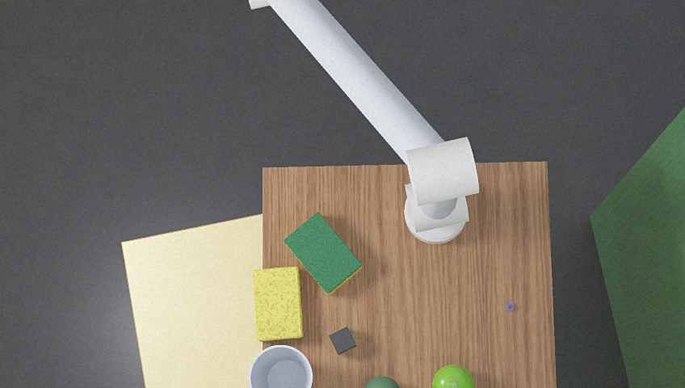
The estimated depth of the sponge near [323, 254] from the camera is 1.89 m.
The estimated depth of the point at [248, 210] from the camera is 2.84 m.
The point at [201, 241] appears at a camera distance of 1.94 m.
The point at [195, 39] sits 2.92 m from the camera.
From where the picture was taken, the block near [342, 340] is about 1.88 m away.
Comparing the point at [304, 123] with the point at [265, 272], the nearer to the camera is the point at [265, 272].
The point at [89, 191] lies at roughly 2.87 m from the camera.
The range from the camera to the point at [245, 158] is 2.87 m.
